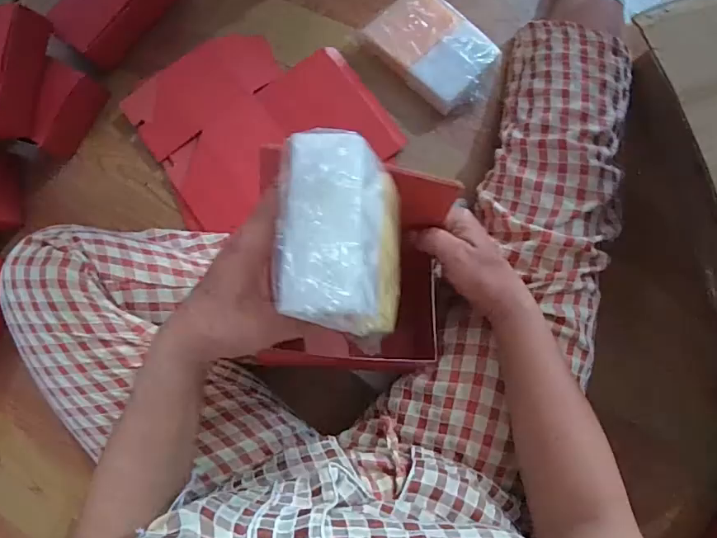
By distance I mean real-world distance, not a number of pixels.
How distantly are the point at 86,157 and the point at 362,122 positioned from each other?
342 mm

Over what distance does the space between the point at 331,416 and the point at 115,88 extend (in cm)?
49.6

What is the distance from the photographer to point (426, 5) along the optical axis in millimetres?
536

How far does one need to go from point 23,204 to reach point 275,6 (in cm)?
40.8

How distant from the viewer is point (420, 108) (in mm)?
584

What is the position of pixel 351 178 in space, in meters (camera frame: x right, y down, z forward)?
(-0.003, -0.046, 0.253)

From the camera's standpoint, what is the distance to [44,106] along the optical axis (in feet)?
1.601

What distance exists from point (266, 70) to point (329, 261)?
0.392 m

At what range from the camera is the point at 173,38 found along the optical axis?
56.6 centimetres

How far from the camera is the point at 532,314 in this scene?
0.393m

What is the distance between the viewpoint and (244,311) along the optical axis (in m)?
0.287

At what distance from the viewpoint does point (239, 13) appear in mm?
570

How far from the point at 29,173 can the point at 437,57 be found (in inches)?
20.47

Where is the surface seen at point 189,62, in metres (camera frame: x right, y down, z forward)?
(-0.196, -0.258, 0.560)

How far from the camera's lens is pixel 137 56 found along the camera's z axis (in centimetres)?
56.6

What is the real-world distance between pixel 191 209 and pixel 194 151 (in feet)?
0.223

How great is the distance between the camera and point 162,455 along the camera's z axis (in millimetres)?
300

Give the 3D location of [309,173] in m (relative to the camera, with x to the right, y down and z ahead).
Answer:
(-0.024, -0.048, 0.252)
